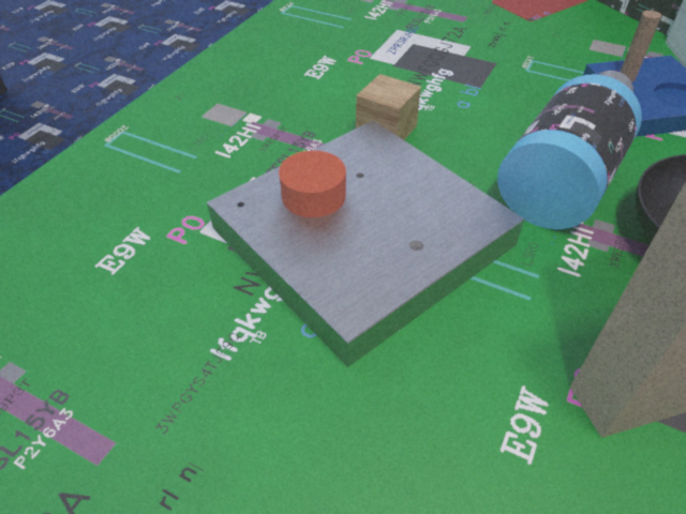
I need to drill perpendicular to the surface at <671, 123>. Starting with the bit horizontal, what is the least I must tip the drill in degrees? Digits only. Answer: 0
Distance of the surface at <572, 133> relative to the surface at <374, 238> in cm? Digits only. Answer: 12.7
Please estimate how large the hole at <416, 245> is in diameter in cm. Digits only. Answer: 0.8
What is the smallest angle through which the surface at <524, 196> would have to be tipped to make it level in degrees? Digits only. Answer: 90
